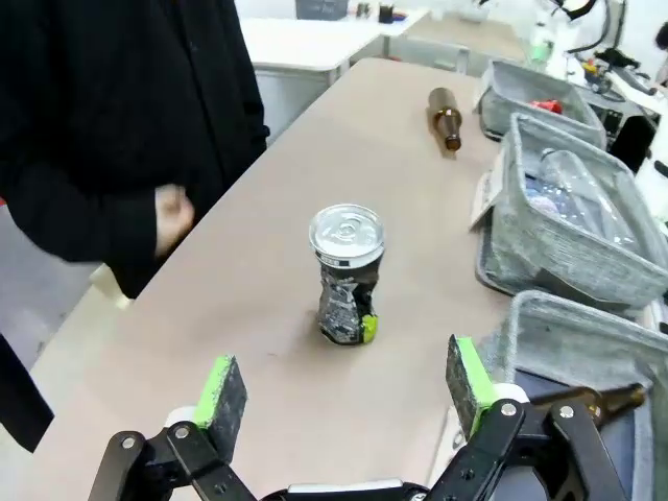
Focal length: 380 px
please estimate depth for the black can at column 348, row 273
25.7cm
please estimate depth for the surface at column 383, row 167
54.7cm
please estimate depth for the surface at column 415, row 461
26.8cm
please estimate depth for the surface at column 459, row 247
43.6cm
please estimate depth for the surface at column 223, row 125
53.7cm
